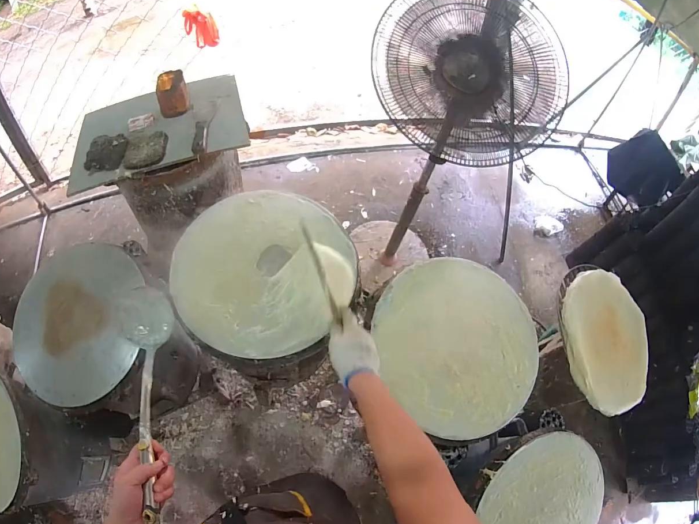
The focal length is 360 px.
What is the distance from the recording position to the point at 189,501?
1.079 meters

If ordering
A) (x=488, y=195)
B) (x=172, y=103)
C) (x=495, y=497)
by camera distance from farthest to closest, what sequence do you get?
(x=488, y=195) > (x=172, y=103) > (x=495, y=497)

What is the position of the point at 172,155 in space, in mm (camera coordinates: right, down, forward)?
(-409, -256, 729)

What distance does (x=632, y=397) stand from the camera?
68.3 centimetres

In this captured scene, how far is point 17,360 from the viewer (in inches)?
20.32

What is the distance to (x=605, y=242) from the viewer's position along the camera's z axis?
1509mm

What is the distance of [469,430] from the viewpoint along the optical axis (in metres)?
0.614

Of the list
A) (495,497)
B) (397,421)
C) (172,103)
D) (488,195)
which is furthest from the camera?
(488,195)

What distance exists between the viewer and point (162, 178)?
73.7 centimetres

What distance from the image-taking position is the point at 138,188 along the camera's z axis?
0.730 metres

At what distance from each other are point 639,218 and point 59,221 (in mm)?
3192

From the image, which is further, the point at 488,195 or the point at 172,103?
the point at 488,195

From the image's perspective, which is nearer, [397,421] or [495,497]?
[397,421]

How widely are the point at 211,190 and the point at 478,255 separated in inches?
58.00

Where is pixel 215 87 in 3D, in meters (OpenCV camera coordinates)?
(-0.368, -0.502, 0.862)

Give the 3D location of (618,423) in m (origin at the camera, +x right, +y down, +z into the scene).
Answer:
(1.469, 0.823, 1.336)

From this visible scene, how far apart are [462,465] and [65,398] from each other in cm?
89.9

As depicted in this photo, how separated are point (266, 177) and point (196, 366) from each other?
3.673 ft

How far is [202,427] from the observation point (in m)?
1.228

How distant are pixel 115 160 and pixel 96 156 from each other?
0.170 feet

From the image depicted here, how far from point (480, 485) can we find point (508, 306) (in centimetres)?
39.9

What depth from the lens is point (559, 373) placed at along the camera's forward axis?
867 millimetres
